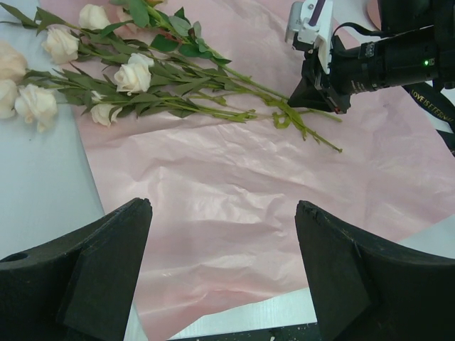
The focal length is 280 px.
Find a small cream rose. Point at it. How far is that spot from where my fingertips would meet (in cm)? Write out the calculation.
Where the fingertips would meet: at (221, 206), depth ≈ 14.9 cm
Small cream rose: at (60, 44), depth ≈ 34.3 cm
Ahead = object depth − fingertip depth = 34.3 − 14.9 = 19.4 cm
Right of the fingertips ≈ -20.5 cm
Down from the fingertips ≈ -17.7 cm
Straight-line distance = √(ahead² + right² + down²) = √(19.4² + (-20.5)² + (-17.7)²) = 33.3 cm
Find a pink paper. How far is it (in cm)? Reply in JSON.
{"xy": [225, 184], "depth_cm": 37.2}
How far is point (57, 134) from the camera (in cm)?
33.8
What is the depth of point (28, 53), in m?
0.358
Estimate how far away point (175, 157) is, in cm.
36.4
